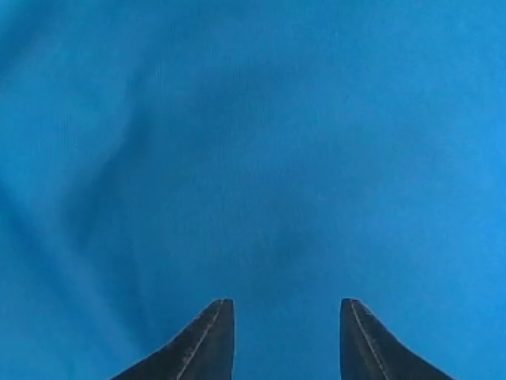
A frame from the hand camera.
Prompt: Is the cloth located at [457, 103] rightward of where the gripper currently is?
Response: Yes

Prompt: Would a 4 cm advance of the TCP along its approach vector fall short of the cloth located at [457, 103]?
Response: Yes

